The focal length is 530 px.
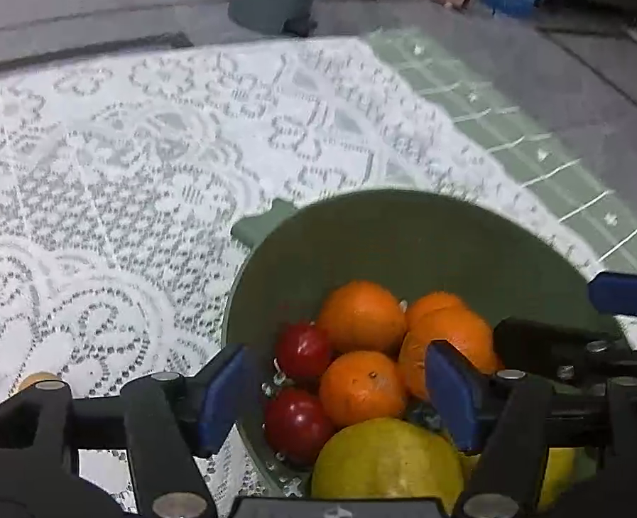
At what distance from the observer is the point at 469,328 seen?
0.755ft

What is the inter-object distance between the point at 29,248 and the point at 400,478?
0.249 m

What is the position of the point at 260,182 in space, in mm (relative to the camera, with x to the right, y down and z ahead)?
(-41, -54, 374)

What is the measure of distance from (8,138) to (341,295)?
282mm

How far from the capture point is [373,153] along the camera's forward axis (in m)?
0.426

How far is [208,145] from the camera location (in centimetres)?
38.9

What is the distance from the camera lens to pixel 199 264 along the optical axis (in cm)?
31.4

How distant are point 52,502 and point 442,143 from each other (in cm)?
45.0

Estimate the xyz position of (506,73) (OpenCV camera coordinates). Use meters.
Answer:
(0.634, -0.621, 1.632)

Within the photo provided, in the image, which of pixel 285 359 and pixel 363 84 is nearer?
pixel 285 359

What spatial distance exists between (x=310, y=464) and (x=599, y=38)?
2.819m

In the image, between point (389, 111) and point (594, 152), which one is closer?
point (389, 111)

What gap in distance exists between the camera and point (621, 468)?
61mm

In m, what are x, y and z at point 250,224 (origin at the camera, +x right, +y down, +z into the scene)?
(-0.030, -0.015, 0.231)

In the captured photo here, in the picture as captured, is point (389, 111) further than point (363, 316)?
Yes

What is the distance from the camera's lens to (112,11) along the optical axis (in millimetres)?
1332

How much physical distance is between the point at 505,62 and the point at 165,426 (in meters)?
1.878

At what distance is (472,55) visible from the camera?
1659 millimetres

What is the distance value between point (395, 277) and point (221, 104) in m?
0.231

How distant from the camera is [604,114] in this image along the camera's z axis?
1.632m

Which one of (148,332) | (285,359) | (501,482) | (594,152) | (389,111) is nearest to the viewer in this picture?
(501,482)

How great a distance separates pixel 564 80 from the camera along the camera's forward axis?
1.737 meters

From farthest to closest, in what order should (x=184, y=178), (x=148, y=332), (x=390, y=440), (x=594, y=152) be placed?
(x=594, y=152) → (x=184, y=178) → (x=148, y=332) → (x=390, y=440)
